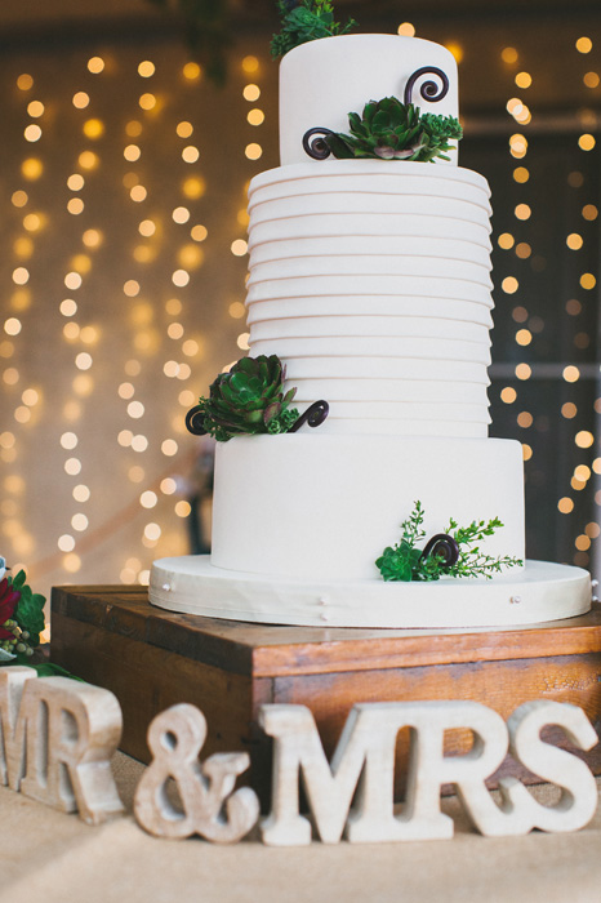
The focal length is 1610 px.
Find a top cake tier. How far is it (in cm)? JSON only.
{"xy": [356, 83], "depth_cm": 137.0}
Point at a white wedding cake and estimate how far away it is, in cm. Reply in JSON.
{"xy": [377, 376], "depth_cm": 133.0}
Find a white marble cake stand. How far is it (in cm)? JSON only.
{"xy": [370, 597], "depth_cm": 126.5}
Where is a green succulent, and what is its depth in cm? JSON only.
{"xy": [395, 133], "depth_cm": 132.3}
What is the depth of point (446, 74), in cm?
139.1
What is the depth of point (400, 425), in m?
1.336
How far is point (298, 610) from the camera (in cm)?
127.6
